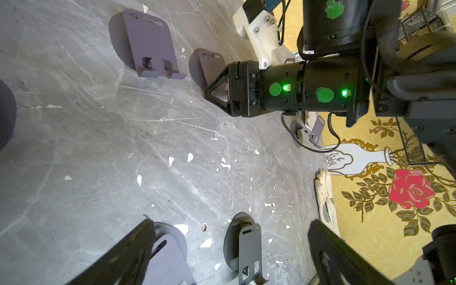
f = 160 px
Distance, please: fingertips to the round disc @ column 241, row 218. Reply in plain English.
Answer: The gap between the jaw tips and the round disc @ column 241, row 218 is about 20.8 cm.
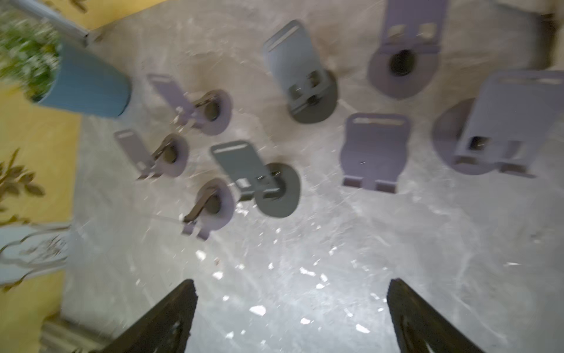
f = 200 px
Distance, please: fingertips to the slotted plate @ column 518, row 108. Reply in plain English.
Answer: The gap between the jaw tips and the slotted plate @ column 518, row 108 is about 24.5 cm.
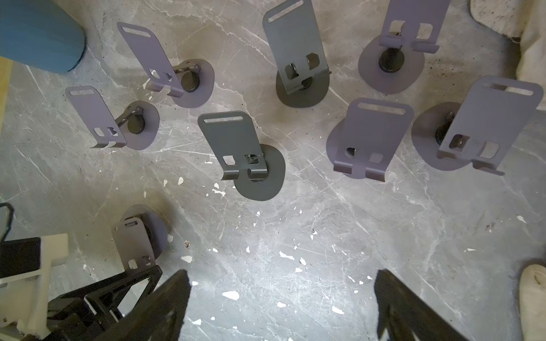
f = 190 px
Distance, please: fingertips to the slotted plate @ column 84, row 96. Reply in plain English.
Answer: The gap between the jaw tips and the slotted plate @ column 84, row 96 is about 35.4 cm.
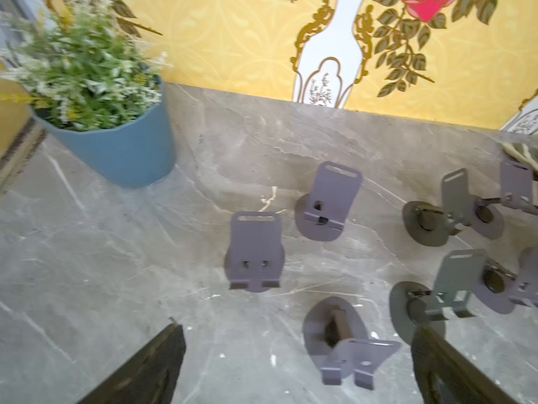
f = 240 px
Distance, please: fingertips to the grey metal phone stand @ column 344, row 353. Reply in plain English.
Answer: The gap between the jaw tips and the grey metal phone stand @ column 344, row 353 is about 17.4 cm.
